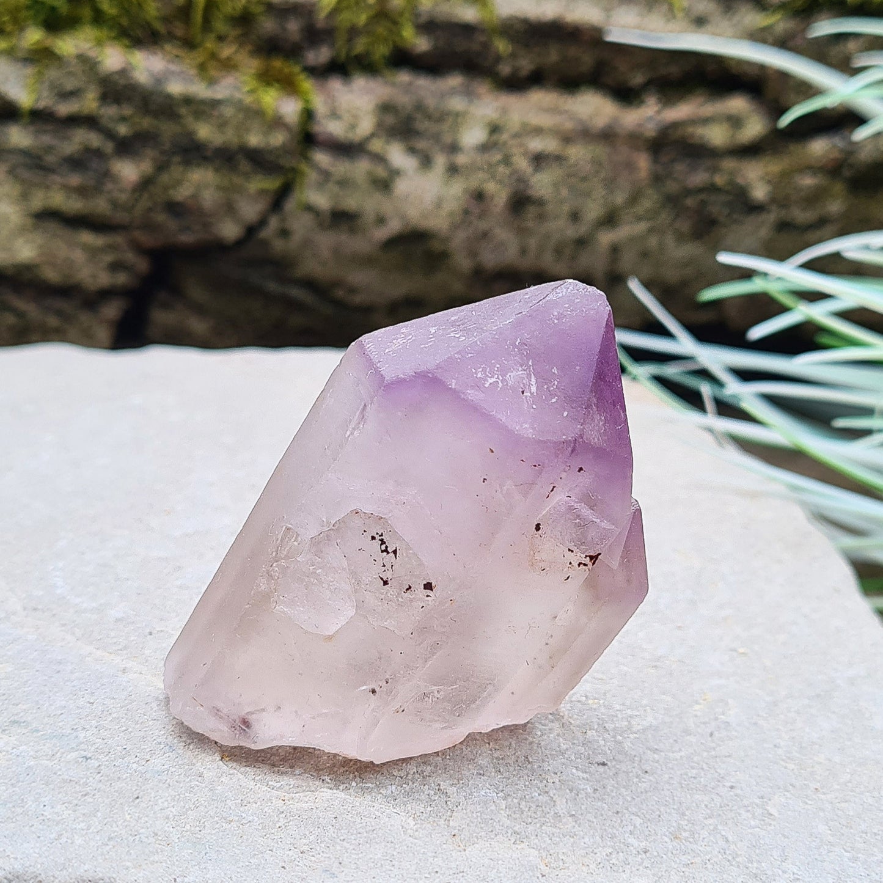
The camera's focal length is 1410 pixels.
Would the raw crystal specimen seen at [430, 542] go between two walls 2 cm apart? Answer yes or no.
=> no
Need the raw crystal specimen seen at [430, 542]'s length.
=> approximately 5.5 cm
